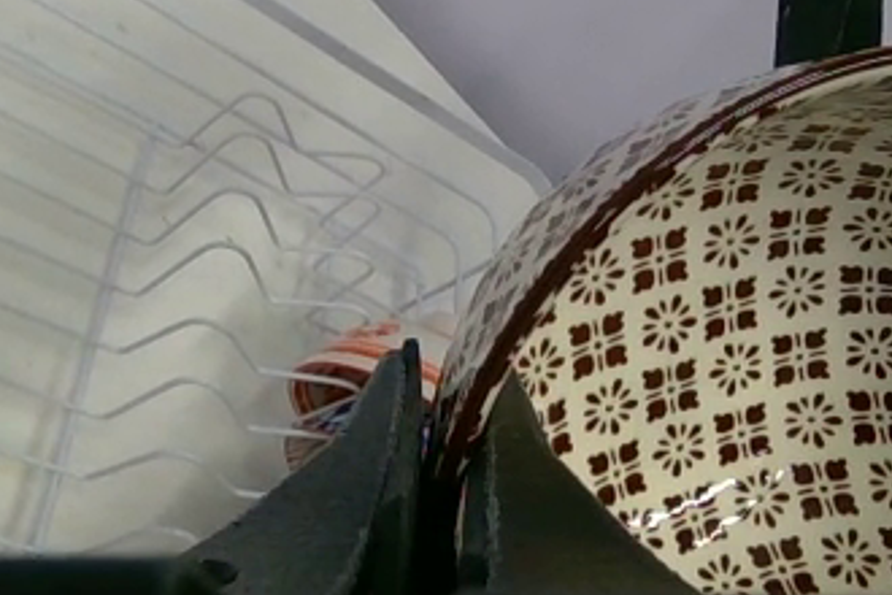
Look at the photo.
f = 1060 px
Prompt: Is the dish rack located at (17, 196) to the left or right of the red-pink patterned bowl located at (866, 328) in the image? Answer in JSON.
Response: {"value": "left"}

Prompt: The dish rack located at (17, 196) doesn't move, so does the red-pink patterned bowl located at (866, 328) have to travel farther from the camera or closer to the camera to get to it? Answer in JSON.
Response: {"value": "farther"}

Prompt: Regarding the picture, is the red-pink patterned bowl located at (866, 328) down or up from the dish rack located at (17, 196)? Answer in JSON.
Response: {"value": "down"}

